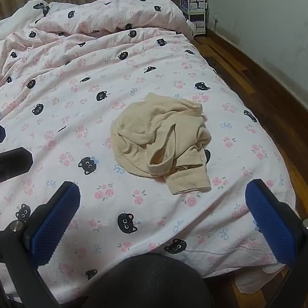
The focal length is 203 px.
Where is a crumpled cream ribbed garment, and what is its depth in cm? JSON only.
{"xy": [163, 140], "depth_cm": 28.3}
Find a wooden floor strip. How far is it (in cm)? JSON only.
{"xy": [283, 106], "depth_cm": 106.3}
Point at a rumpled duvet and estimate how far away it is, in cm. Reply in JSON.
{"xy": [20, 50], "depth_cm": 57.5}
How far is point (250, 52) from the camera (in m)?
1.31
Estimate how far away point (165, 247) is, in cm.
25.3
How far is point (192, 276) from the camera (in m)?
0.21
